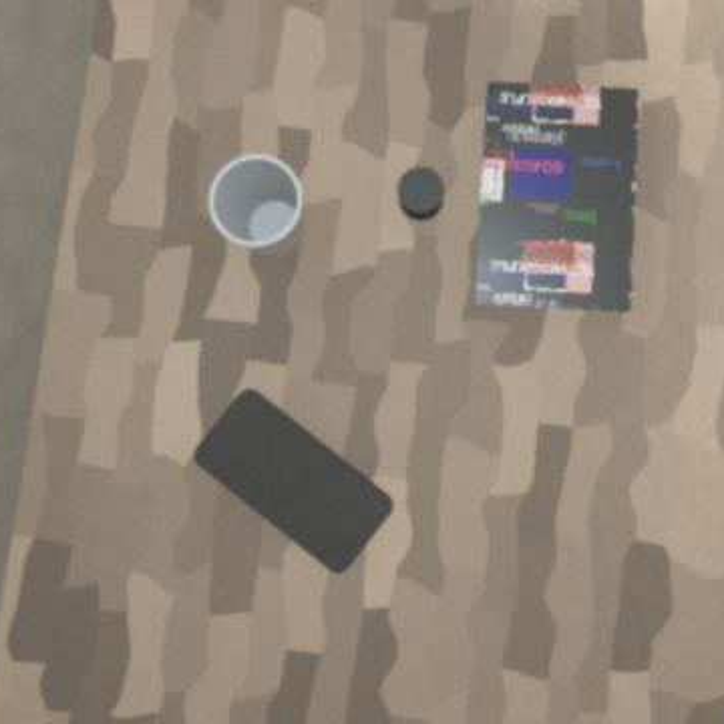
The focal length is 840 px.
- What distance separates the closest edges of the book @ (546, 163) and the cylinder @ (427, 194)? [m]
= 0.030
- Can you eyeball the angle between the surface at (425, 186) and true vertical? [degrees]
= 90
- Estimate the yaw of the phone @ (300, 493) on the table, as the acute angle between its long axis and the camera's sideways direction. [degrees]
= 38
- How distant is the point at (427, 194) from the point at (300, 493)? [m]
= 0.257
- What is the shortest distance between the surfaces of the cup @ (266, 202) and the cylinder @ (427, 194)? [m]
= 0.075
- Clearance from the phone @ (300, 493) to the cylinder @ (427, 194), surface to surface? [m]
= 0.187
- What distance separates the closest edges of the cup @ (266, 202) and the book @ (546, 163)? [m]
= 0.139
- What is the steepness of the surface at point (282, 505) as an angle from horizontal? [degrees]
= 0
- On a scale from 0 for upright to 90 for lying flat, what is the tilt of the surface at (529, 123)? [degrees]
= 90
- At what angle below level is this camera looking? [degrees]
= 83
